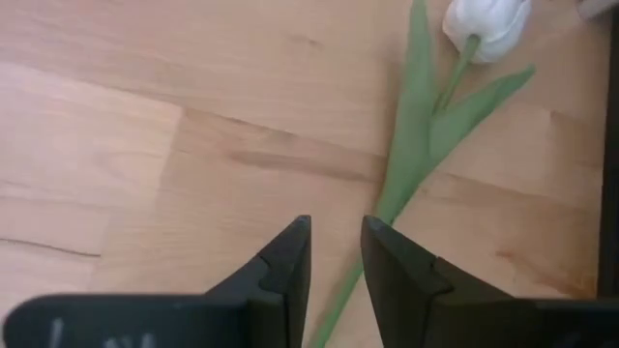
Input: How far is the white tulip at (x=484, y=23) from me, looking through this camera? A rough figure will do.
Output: 14 cm
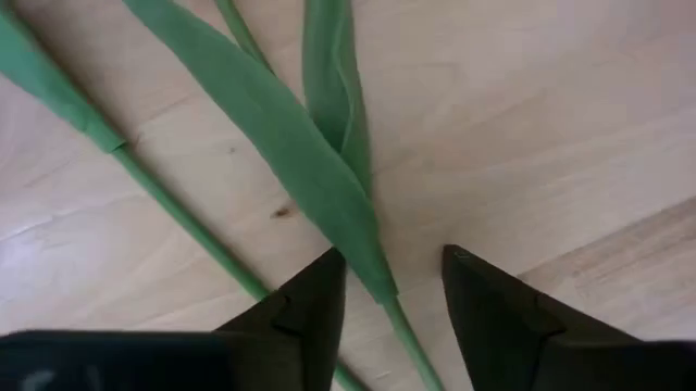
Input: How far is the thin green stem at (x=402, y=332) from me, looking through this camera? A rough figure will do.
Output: 11 cm
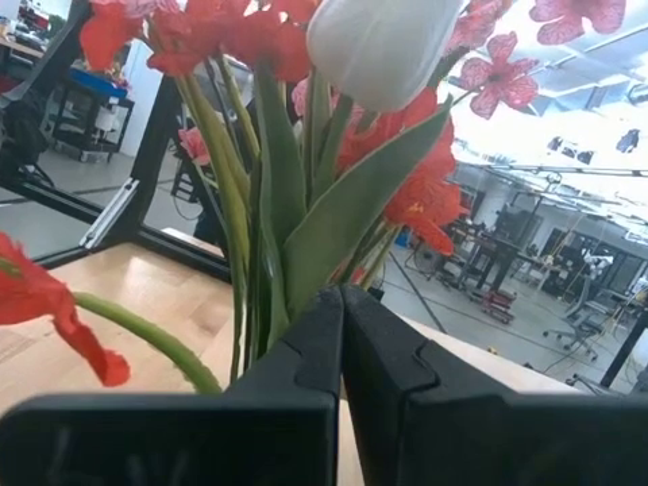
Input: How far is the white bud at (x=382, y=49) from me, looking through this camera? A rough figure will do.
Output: 10 cm
